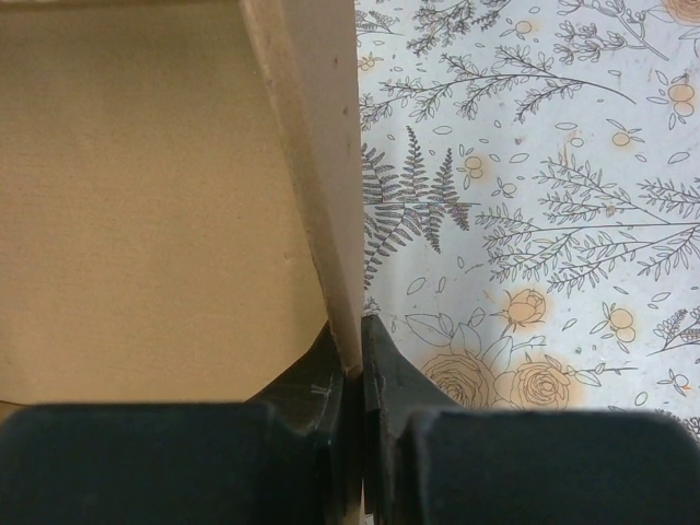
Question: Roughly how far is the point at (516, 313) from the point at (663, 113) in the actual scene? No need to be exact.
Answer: Looks like 0.14 meters.

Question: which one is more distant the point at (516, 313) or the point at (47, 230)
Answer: That would be the point at (516, 313).

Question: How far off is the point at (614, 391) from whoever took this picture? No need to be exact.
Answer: Around 0.22 meters.

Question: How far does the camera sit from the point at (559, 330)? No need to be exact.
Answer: 0.23 meters from the camera.

